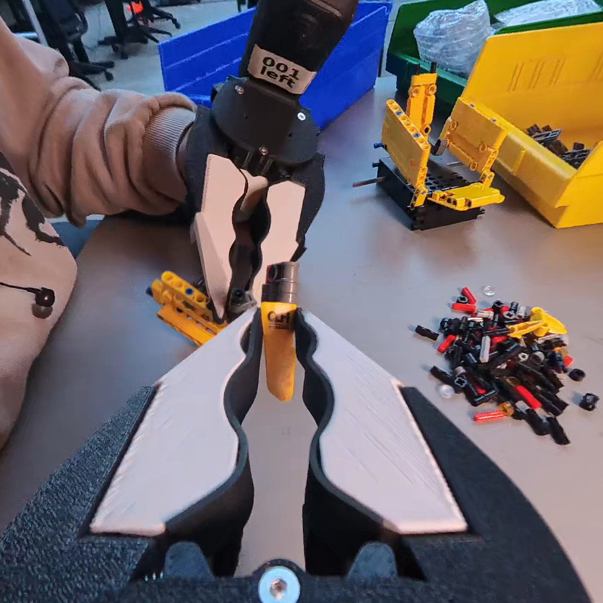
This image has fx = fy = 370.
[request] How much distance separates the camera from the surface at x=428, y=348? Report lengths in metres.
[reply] 0.257 m
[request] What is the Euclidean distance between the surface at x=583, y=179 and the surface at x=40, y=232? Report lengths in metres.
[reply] 0.431 m
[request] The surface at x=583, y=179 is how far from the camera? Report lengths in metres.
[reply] 0.315 m
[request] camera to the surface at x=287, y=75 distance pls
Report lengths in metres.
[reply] 0.250 m
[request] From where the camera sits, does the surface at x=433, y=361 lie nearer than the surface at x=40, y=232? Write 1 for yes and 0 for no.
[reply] 1
